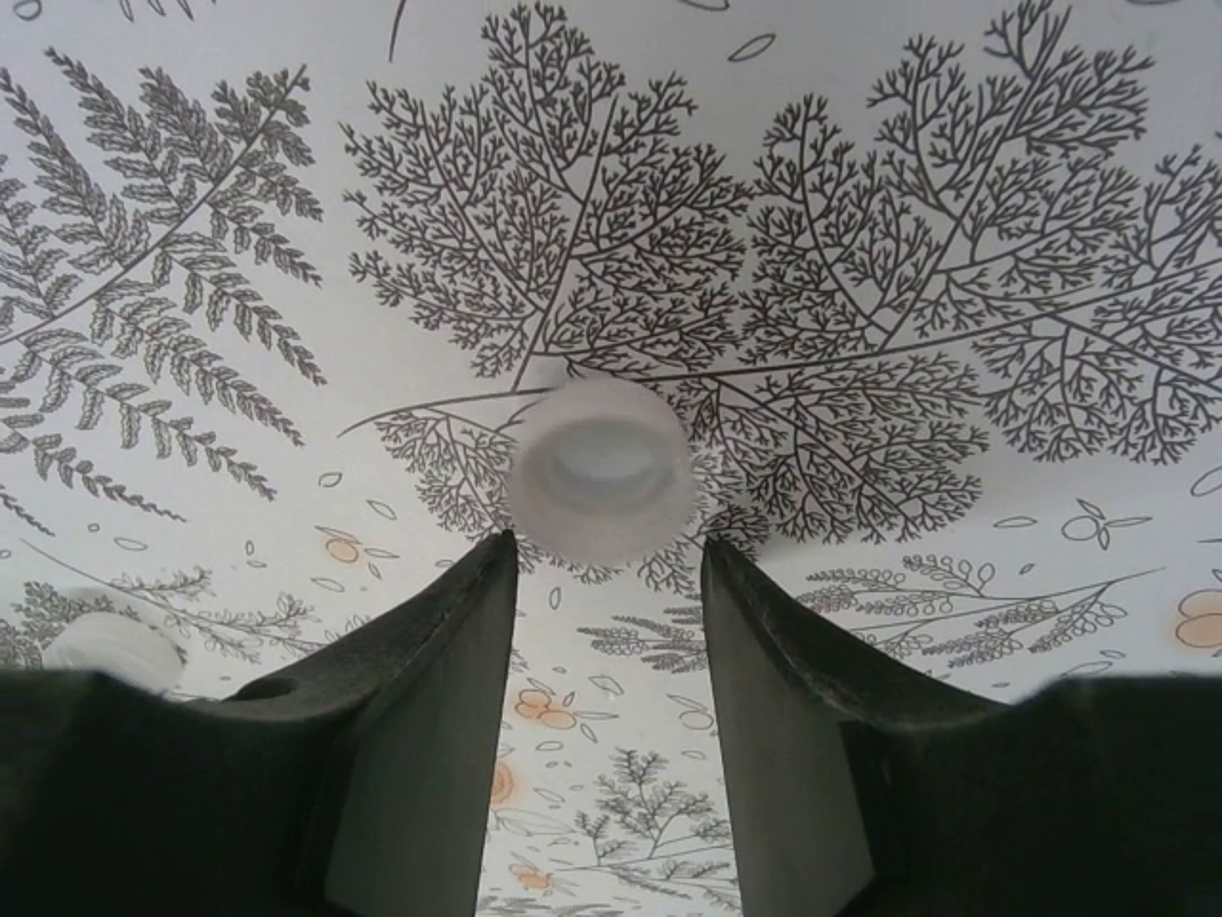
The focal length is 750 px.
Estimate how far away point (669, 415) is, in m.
0.130
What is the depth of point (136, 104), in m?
0.113
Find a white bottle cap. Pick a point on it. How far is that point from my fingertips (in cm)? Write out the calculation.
Where the fingertips would meet: at (605, 552), depth ≈ 14.9 cm
White bottle cap: at (600, 482), depth ≈ 14.3 cm
Forward = object depth − fingertip depth = 14.3 − 14.9 = -0.6 cm
Right of the fingertips ≈ -0.1 cm
Down from the fingertips ≈ -1.4 cm
Straight-line distance = √(forward² + right² + down²) = √((-0.6)² + (-0.1)² + (-1.4)²) = 1.5 cm
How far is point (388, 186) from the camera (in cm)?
11.4
